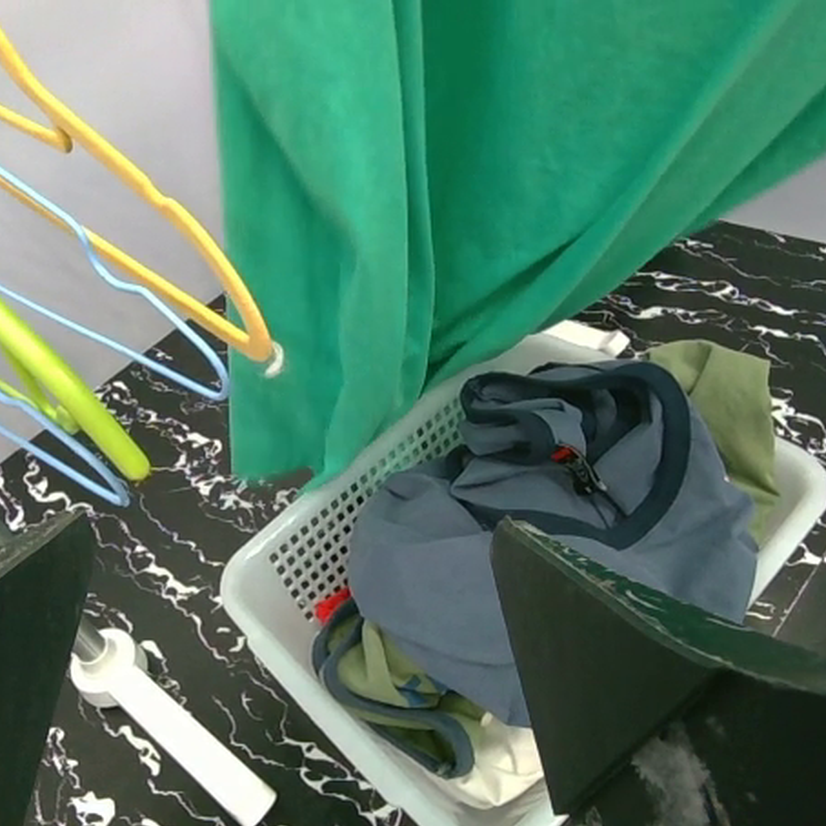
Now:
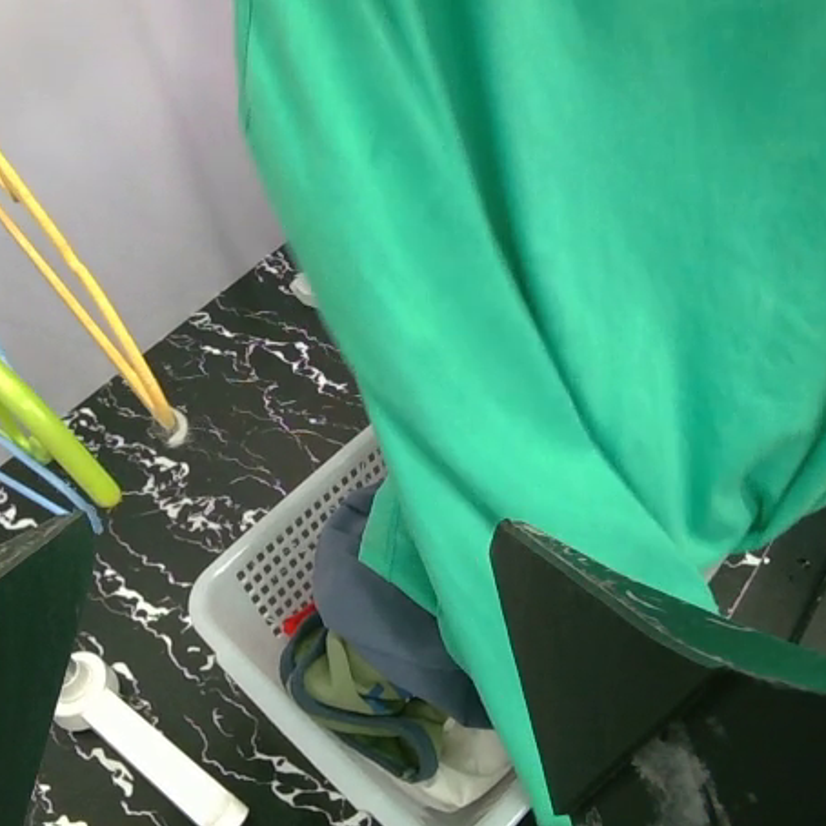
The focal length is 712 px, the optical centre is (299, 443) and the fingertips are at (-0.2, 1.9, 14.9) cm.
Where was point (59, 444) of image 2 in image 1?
[88, 416]
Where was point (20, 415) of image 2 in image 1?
[48, 383]
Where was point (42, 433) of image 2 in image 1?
[71, 403]
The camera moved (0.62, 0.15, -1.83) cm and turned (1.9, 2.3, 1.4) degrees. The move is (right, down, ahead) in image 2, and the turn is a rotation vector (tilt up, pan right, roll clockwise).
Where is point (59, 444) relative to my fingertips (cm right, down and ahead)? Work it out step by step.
Same point in image 1: (88, 416)
Lens distortion: small
Corrected for the turn = (88, 416) rotated by (-1.9, -2.3, -1.4) degrees = (56, 445)
Disparity in x = 56 - 59 = -3 px, too small to triangulate
Estimated depth ≈ 25.8 cm
Right of the camera = (x - centre x) * depth / focal length = (59 - 299) * 25.8 / 712 = -8.7 cm
Down from the camera = (y - centre y) * depth / focal length = (444 - 443) * 25.8 / 712 = 0.0 cm
Offset = (right, down, depth) - fingertips = (-8.7, 0.0, 25.8) - (-0.2, 1.9, 14.9) = (-8.5, -1.9, 10.9) cm
Would the fingertips close on that exact spot? no
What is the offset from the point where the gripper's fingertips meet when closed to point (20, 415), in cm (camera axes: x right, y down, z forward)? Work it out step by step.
Same point in image 1: (48, 383)
Lens distortion: small
Corrected for the turn = (48, 383) rotated by (-1.9, -2.3, -1.4) degrees = (15, 413)
Disparity in x = 15 - 20 = -5 px, too small to triangulate
Estimated depth ≈ 25.2 cm
Right of the camera = (x - centre x) * depth / focal length = (20 - 299) * 25.2 / 712 = -9.9 cm
Down from the camera = (y - centre y) * depth / focal length = (415 - 443) * 25.2 / 712 = -1.0 cm
Offset = (right, down, depth) - fingertips = (-9.9, -1.0, 25.2) - (-0.2, 1.9, 14.9) = (-9.7, -2.9, 10.3) cm
Would the fingertips close on that exact spot? no
